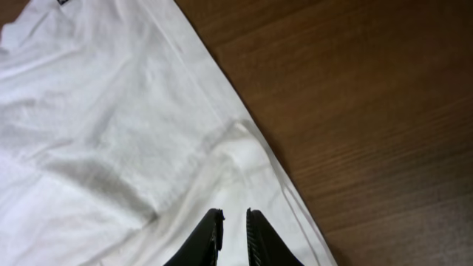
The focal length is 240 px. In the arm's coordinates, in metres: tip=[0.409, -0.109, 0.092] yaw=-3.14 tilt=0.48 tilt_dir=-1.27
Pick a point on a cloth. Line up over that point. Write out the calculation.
Cloth: pixel (135, 150)
Where the gripper would land: (253, 179)
Gap right in the image: about -0.105 m
Gap up in the image: about 0.022 m
Image right, in the arm's axes = (cos(yaw), sin(yaw)) = (cos(-3.14), sin(-3.14)) = (-1.000, -0.002)
Image up, in the arm's axes = (-sin(yaw), cos(yaw)) = (0.002, -1.000)
Move = gap right * image right + gap up * image up = -0.105 * (-1.000, -0.002) + 0.022 * (0.002, -1.000) = (0.105, -0.022) m
Goal = tip + move = (0.409, -0.109) + (0.105, -0.022) = (0.514, -0.131) m
Distance to move = sqrt(0.105^2 + (-0.022)^2) = 0.107 m
Lined up already (within 0.02 m)? 0.107 >= 0.02, so no
